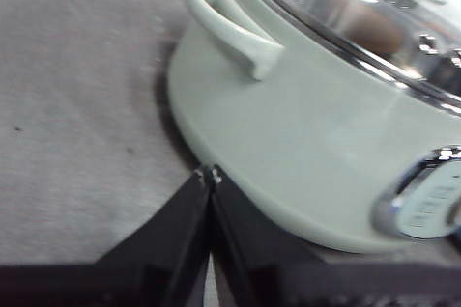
Sideways and up-down adjustment to point the claw at the side handle?
[A] 0.4 centimeters to the right; 2.4 centimeters up [B] 0.4 centimeters to the right; 2.4 centimeters down
A
Is the side handle beyond where the jaws end up after a 20 centimeters advance along their pointing direction?
[A] Yes [B] No
B
